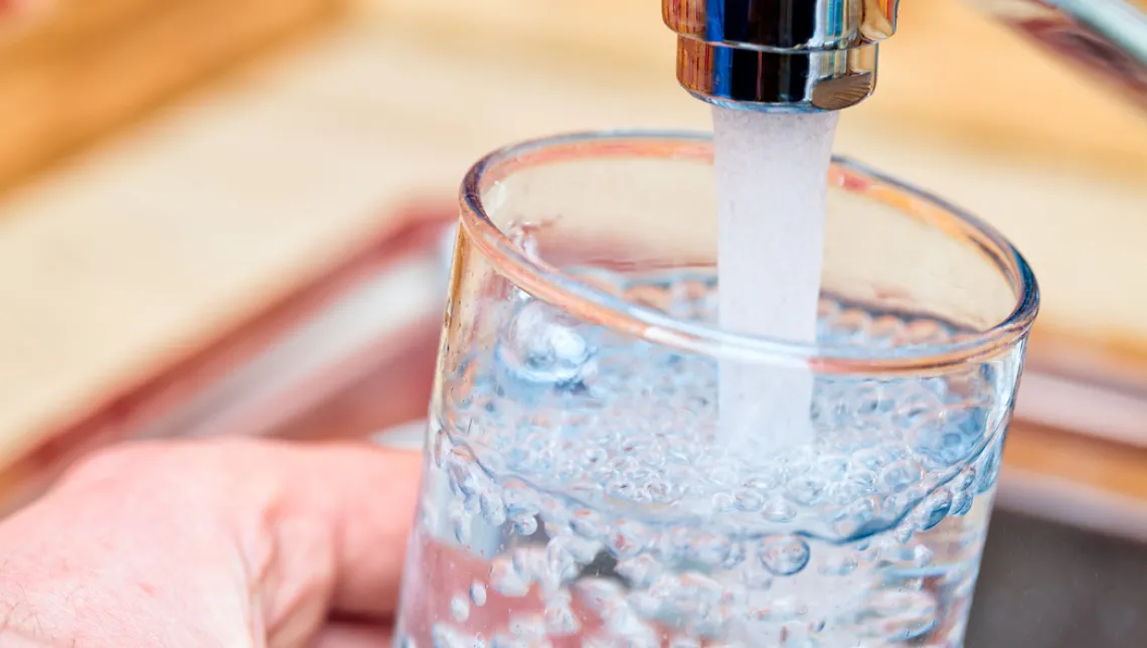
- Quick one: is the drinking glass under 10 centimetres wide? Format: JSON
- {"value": true}
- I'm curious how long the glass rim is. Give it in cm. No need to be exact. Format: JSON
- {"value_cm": 7}
